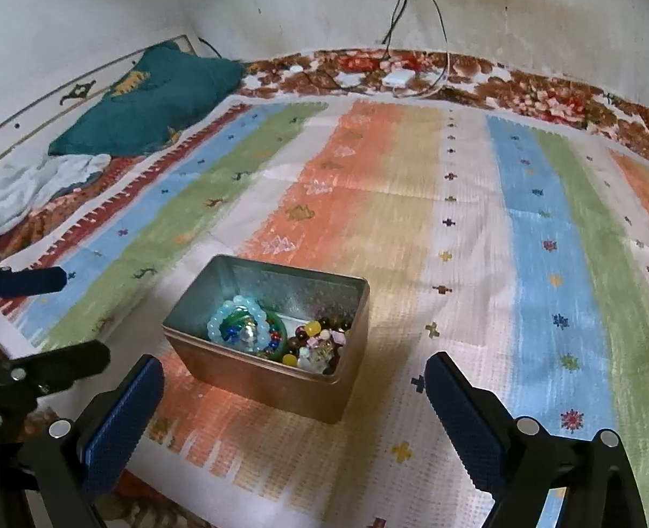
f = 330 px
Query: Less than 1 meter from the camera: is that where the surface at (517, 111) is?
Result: Yes.
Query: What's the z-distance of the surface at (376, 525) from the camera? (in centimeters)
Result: About 15.8 centimeters.
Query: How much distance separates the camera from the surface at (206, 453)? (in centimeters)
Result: About 20.9 centimeters.
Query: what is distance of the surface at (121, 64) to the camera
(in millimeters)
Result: About 829 millimeters.
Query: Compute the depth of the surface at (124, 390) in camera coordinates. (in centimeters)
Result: About 7.8 centimeters.
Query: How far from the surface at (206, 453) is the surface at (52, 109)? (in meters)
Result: About 1.022 meters.
